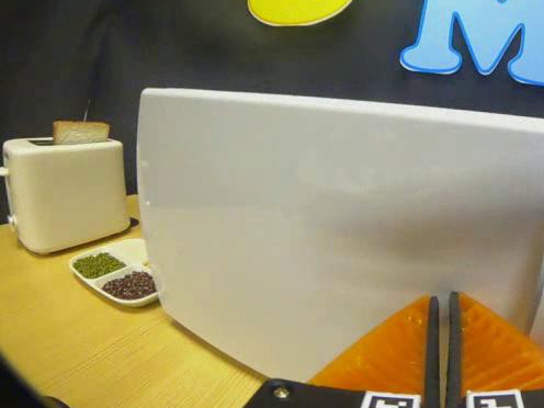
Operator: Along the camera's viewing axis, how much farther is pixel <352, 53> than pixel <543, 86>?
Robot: 14.9 cm
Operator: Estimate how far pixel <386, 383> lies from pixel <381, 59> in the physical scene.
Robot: 62.4 cm
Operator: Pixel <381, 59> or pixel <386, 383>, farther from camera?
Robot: pixel <381, 59>
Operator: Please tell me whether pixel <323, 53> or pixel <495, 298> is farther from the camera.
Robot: pixel <323, 53>
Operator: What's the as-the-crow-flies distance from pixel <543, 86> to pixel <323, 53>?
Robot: 41.9 cm
